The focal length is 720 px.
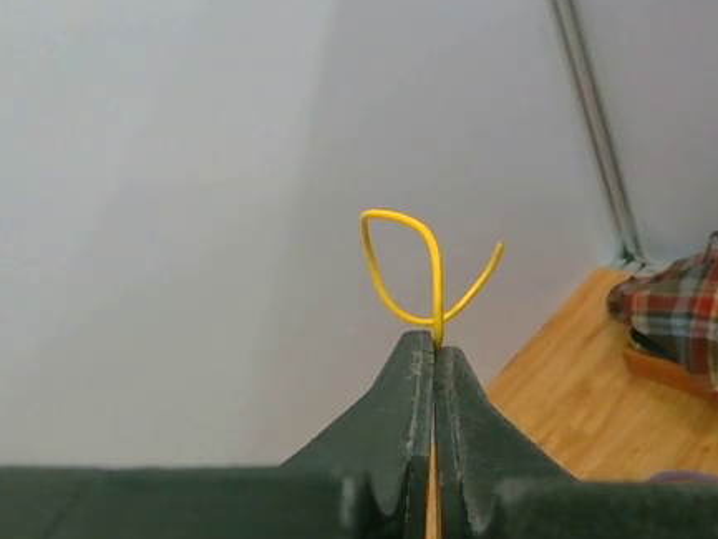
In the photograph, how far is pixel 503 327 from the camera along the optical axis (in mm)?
1057

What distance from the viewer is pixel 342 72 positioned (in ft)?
2.713

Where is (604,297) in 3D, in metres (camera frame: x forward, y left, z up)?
(1.096, -0.388, -0.045)

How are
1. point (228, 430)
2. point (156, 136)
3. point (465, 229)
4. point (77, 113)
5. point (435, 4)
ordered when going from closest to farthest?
point (77, 113) < point (156, 136) < point (228, 430) < point (435, 4) < point (465, 229)

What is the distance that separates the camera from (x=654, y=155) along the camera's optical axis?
1035 millimetres

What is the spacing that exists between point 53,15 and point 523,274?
0.696 metres

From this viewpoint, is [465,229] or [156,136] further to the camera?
[465,229]

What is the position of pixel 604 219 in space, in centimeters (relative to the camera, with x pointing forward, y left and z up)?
(115.5, -40.9, 8.2)

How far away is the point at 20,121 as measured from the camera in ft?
2.147

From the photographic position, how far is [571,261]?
1122 millimetres

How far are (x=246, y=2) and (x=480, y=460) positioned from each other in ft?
2.422

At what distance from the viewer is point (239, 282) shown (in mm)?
801

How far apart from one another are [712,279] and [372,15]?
0.501 meters

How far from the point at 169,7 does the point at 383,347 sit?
1.542ft

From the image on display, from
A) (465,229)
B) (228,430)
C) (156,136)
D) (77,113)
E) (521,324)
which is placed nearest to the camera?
(77,113)

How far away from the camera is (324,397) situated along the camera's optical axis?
0.892 meters

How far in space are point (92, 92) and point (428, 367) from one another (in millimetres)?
639

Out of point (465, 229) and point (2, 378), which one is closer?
point (2, 378)

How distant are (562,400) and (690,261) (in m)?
0.256

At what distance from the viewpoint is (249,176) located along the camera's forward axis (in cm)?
78.6

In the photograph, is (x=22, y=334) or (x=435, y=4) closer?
(x=22, y=334)

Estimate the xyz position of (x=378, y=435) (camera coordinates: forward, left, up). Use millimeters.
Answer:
(93, -3, -21)

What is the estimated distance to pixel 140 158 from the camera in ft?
2.354
